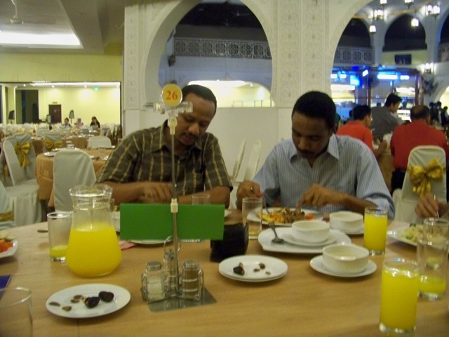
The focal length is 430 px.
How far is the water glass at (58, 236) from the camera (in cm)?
117.1
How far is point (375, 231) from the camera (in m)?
1.236
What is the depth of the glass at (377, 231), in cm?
126.8
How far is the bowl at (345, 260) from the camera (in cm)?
102.4
